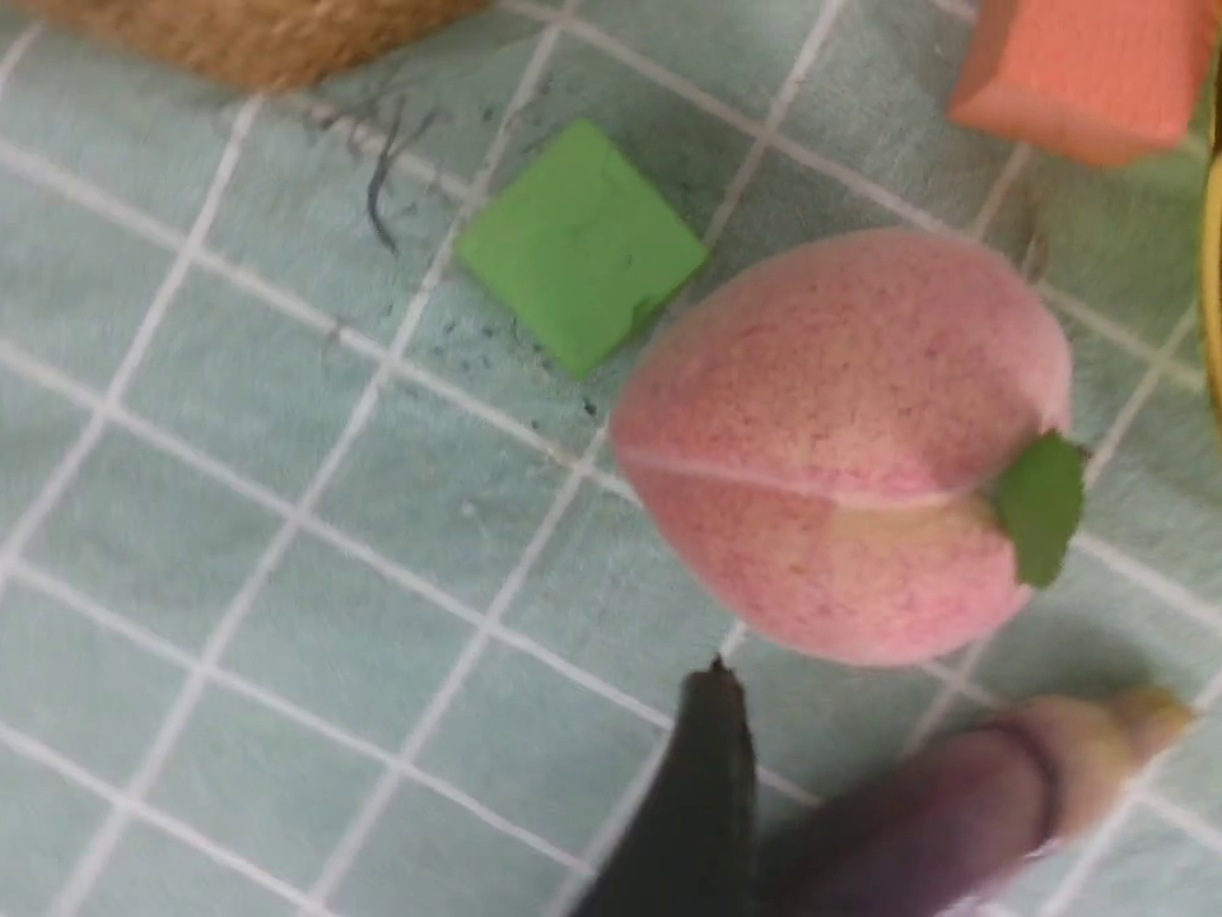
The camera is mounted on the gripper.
the peach at (831, 409) width across: 7 cm.
the small orange cube at (1086, 68) distance from lens: 20 cm.
